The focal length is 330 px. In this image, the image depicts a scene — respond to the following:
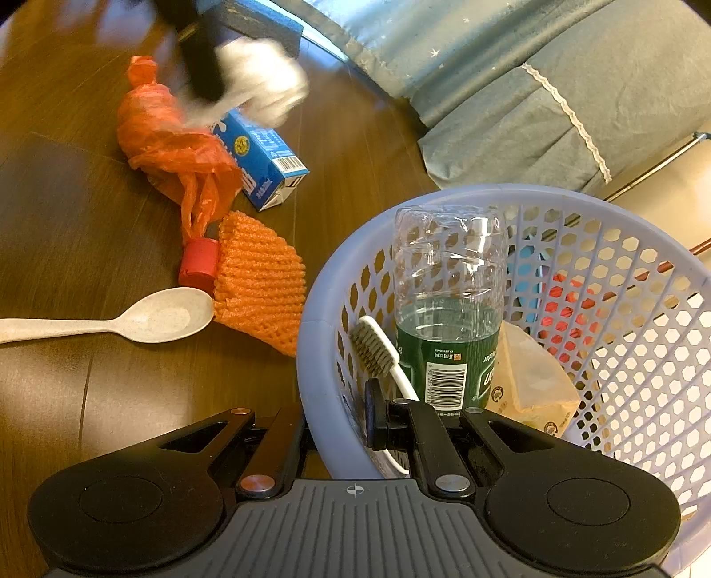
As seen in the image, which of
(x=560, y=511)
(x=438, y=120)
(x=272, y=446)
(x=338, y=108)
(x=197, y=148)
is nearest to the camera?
(x=560, y=511)

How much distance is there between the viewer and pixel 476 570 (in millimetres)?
32

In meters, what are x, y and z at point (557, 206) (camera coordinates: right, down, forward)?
(0.127, -0.060, 0.165)

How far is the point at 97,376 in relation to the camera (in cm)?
15.3

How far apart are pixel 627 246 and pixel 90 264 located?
1.216ft

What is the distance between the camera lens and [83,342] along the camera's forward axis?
0.153 meters

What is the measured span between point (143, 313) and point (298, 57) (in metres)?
0.731

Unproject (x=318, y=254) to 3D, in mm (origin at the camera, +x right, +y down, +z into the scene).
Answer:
(-35, -53, 345)

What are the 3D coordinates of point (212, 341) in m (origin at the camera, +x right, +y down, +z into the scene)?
(-0.100, 0.027, 0.220)

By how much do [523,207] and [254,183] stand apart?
234mm

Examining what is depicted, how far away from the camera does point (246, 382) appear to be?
225 mm

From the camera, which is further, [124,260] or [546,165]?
[546,165]

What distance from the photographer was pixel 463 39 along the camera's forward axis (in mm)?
670

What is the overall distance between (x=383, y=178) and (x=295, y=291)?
36.3cm

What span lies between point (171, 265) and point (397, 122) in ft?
2.490

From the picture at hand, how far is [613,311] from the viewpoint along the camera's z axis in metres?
0.182

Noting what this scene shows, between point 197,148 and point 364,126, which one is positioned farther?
point 364,126

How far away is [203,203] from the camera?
22.3 cm

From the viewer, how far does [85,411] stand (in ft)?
0.452

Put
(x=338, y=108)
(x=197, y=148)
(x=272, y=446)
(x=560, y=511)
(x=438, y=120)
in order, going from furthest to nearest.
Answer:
1. (x=438, y=120)
2. (x=338, y=108)
3. (x=197, y=148)
4. (x=272, y=446)
5. (x=560, y=511)

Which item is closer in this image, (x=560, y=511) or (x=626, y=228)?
(x=560, y=511)

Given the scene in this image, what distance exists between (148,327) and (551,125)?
0.842 m

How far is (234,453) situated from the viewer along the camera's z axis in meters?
0.070
